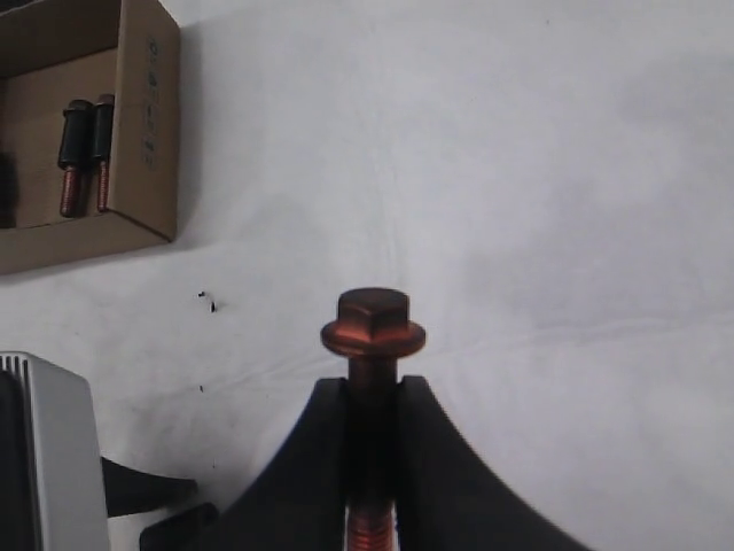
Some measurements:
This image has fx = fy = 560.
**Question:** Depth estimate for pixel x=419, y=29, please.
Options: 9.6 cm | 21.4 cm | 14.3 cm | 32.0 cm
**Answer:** 32.0 cm

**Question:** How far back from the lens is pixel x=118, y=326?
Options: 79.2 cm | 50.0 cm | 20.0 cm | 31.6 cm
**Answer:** 31.6 cm

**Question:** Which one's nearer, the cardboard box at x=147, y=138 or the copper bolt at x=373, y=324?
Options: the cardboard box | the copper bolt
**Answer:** the copper bolt

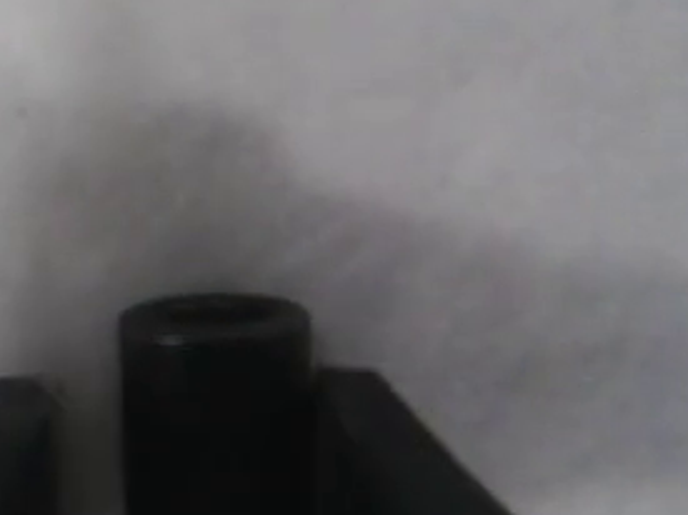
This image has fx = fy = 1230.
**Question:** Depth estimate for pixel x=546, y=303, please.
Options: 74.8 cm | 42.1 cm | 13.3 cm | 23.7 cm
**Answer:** 13.3 cm

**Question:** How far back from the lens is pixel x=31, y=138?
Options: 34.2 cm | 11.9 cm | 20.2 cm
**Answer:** 11.9 cm

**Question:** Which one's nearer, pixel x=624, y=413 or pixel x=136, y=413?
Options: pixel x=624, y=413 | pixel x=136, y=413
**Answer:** pixel x=136, y=413

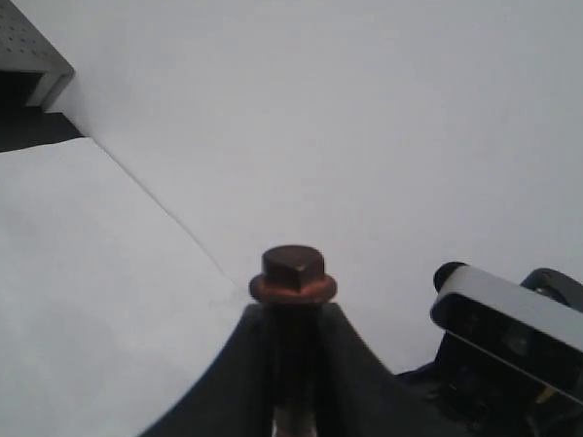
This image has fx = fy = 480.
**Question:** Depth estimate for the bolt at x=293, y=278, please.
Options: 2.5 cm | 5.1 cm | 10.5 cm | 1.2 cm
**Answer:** 10.5 cm

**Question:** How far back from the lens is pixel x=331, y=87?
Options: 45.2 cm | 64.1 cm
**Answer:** 64.1 cm

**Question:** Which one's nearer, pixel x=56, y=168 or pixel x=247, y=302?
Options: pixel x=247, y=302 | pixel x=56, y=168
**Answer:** pixel x=56, y=168

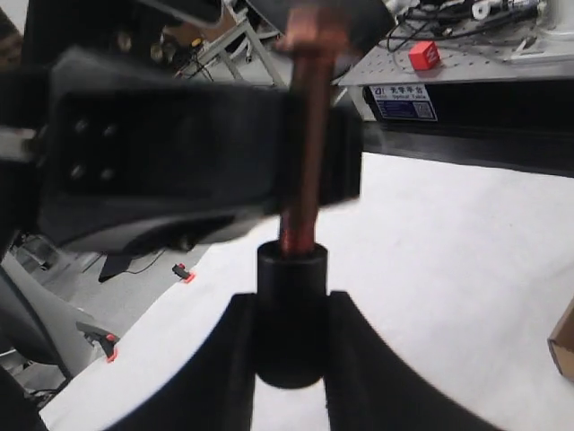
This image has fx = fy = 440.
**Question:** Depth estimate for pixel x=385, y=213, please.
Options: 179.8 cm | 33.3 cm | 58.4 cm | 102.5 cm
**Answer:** 58.4 cm

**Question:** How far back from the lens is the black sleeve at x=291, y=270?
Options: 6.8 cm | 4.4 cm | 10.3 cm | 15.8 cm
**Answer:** 10.3 cm

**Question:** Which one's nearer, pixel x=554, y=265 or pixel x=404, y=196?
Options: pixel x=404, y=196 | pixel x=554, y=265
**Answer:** pixel x=554, y=265

